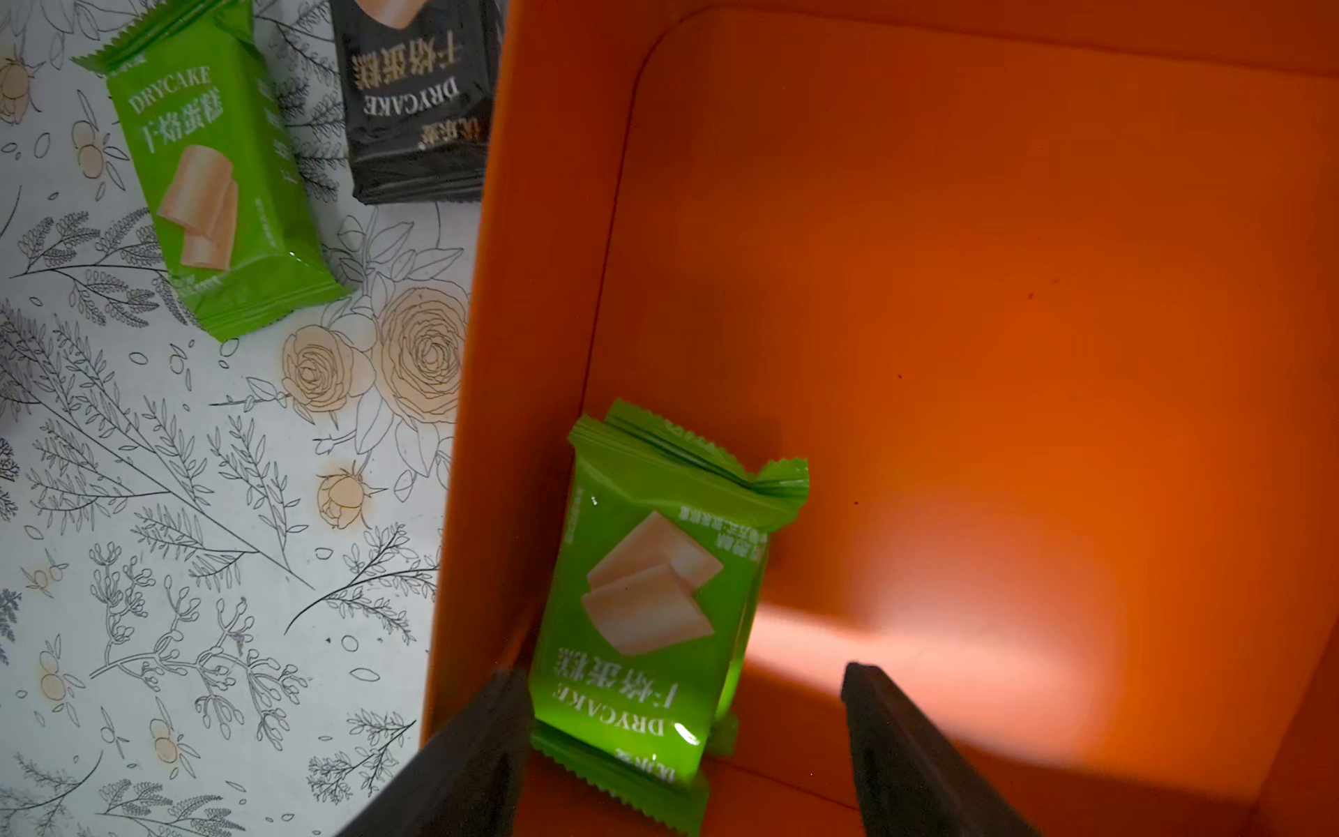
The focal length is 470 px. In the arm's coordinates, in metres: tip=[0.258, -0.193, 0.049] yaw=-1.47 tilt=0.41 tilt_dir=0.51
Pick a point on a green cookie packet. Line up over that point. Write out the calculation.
Green cookie packet: pixel (671, 518)
Going straight down, the gripper lands at: (685, 661)
Gap right in the image ≈ -0.003 m
Gap up in the image ≈ 0.030 m
Image right, in the arm's axes = (cos(yaw), sin(yaw)) = (cos(-1.47), sin(-1.47)) = (0.101, -0.995)
Image up, in the arm's axes = (-sin(yaw), cos(yaw)) = (0.995, 0.101)
Move = gap right · image right + gap up · image up = -0.003 · (0.101, -0.995) + 0.030 · (0.995, 0.101) = (0.030, 0.006) m
Target = tip + move = (0.258, -0.193) + (0.030, 0.006) = (0.288, -0.187) m
Distance to move = √(0.030² + 0.006²) = 0.031 m
Already lined up (within 0.02 m)? 0.031 ≥ 0.02, so no
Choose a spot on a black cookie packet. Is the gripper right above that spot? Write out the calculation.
Black cookie packet: pixel (420, 50)
Going straight down, the gripper lands at: (685, 661)
Gap right in the image ≈ -0.070 m
Gap up in the image ≈ 0.135 m
Image right, in the arm's axes = (cos(yaw), sin(yaw)) = (cos(-1.47), sin(-1.47)) = (0.101, -0.995)
Image up, in the arm's axes = (-sin(yaw), cos(yaw)) = (0.995, 0.101)
Move = gap right · image right + gap up · image up = -0.070 · (0.101, -0.995) + 0.135 · (0.995, 0.101) = (0.127, 0.083) m
Target = tip + move = (0.258, -0.193) + (0.127, 0.083) = (0.385, -0.110) m
Distance to move = √(0.127² + 0.083²) = 0.152 m
Lined up (within 0.02 m)? 0.152 ≥ 0.02, so no
